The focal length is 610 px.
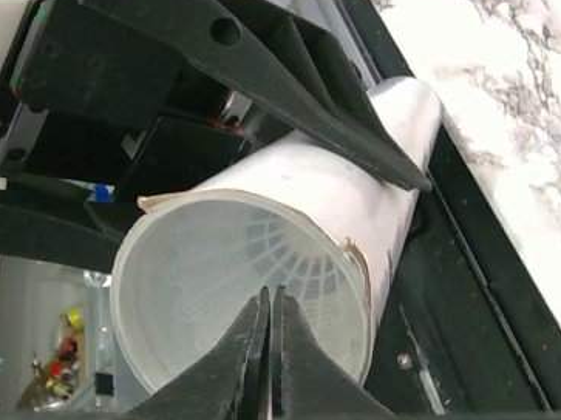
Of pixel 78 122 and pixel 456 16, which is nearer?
pixel 78 122

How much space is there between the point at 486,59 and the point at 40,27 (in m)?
0.387

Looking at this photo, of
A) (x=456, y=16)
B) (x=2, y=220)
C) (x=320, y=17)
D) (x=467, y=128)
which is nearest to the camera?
(x=2, y=220)

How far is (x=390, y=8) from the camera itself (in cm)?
59.7

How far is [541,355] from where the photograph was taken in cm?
37.7

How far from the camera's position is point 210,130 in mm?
239

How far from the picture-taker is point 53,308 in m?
2.501

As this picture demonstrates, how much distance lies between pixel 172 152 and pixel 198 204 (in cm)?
9.7

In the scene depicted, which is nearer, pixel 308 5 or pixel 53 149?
pixel 53 149

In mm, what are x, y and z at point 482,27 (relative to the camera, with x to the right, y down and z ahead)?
(165, -149, 494)

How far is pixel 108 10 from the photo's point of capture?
17.2 cm

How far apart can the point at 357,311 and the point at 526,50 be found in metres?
0.380

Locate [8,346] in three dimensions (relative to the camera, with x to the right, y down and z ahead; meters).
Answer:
(-1.004, 0.506, 2.242)

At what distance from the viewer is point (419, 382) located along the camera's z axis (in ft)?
1.408

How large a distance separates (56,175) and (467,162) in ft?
1.073

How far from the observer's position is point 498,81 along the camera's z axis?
0.465 meters

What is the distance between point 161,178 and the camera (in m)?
0.242

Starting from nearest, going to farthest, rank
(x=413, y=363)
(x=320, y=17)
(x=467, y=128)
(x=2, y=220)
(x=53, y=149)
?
1. (x=2, y=220)
2. (x=53, y=149)
3. (x=413, y=363)
4. (x=467, y=128)
5. (x=320, y=17)

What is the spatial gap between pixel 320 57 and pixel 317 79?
0.085 feet

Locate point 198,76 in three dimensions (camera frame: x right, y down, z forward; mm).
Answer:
(-31, -51, 235)

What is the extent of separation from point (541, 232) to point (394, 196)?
0.239 metres

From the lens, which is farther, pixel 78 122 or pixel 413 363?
pixel 413 363

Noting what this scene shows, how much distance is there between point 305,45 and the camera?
22.5 cm
